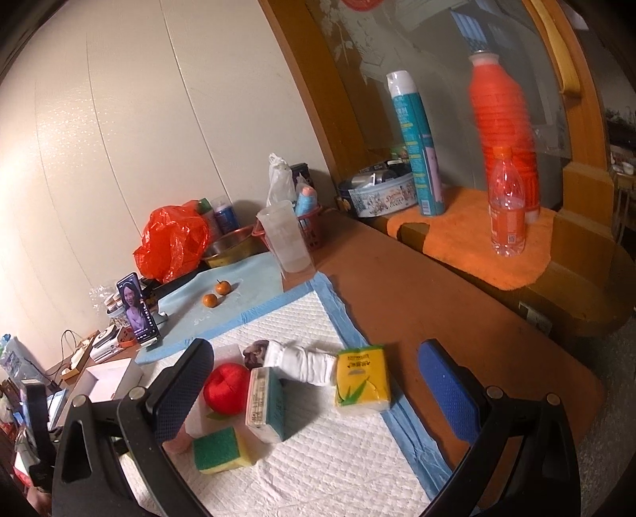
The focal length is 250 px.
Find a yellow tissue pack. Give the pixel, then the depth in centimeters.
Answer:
[362,380], 22.2 centimeters

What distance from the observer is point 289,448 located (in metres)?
0.20

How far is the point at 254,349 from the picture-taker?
11.76 inches

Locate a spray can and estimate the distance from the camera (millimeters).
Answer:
[415, 139], 435 millimeters

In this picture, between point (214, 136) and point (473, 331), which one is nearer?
point (473, 331)

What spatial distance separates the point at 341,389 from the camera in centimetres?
21.9

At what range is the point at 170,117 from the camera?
64.7 centimetres

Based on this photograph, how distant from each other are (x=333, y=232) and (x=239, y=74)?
0.70 meters

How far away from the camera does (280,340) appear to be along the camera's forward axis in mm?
357

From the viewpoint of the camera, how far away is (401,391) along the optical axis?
0.722 ft

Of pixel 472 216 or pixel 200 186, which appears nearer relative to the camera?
pixel 472 216

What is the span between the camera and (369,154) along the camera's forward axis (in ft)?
2.64

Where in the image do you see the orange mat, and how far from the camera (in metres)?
(477, 247), 0.360 metres

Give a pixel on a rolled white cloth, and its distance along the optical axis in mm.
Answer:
(302, 362), 257 mm

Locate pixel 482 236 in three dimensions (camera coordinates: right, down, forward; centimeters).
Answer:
(31.4, -6.1, 38.0)

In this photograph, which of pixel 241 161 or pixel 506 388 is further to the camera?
pixel 241 161

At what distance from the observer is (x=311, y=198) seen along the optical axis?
53.8 cm

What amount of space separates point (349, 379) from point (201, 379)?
0.17 metres

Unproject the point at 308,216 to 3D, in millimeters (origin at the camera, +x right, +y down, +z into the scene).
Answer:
(-16, -117, 537)

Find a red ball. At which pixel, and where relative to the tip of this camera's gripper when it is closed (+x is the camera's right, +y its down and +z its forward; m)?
[227,388], offset (-0.101, 0.099, 0.112)

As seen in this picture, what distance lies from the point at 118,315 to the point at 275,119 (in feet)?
2.84

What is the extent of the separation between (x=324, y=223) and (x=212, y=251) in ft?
1.15
